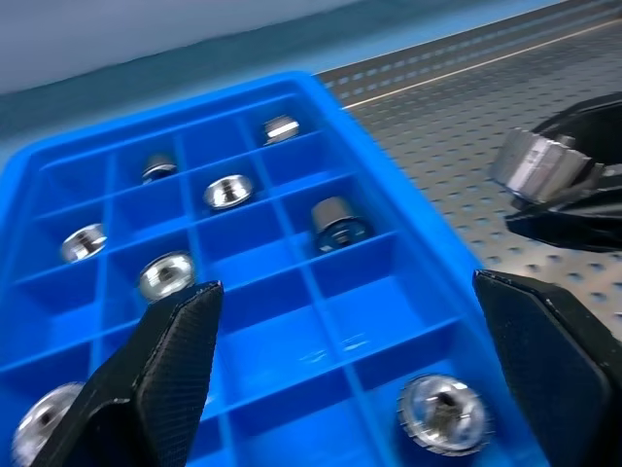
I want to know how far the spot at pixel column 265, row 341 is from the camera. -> Approximately 20.2 cm.
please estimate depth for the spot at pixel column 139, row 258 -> Approximately 22.3 cm.
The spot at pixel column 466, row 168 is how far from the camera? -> Approximately 30.9 cm.
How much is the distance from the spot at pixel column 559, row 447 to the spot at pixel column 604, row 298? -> Approximately 19.0 cm.
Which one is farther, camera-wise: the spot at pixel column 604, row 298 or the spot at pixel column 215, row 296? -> The spot at pixel column 604, row 298.
